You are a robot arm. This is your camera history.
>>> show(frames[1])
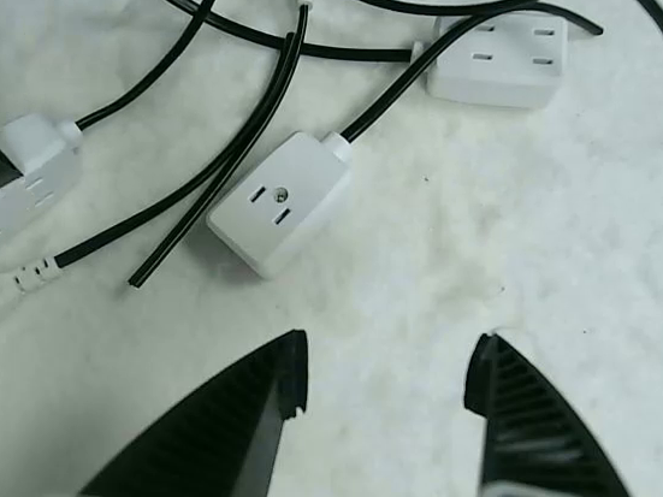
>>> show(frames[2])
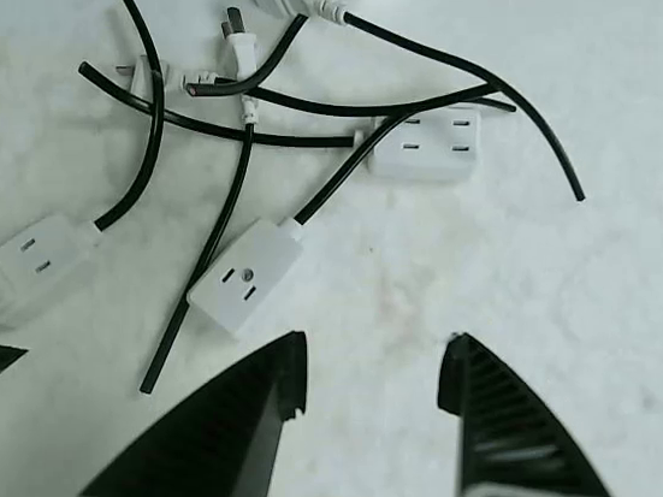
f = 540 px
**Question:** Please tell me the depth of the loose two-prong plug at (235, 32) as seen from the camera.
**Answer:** Roughly 0.251 metres from the viewpoint.

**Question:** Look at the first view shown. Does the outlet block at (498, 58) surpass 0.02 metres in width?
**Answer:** yes

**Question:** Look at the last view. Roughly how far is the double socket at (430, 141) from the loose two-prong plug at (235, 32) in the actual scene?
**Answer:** Around 0.104 metres.

